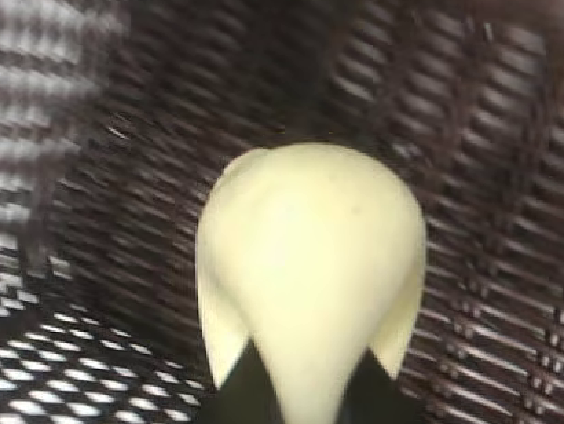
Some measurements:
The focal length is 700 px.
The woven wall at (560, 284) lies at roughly 19 cm from the camera.
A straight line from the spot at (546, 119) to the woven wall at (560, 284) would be 4 cm long.
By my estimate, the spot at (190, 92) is 22 cm from the camera.
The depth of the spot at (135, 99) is 22 cm.
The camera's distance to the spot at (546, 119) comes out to 19 cm.
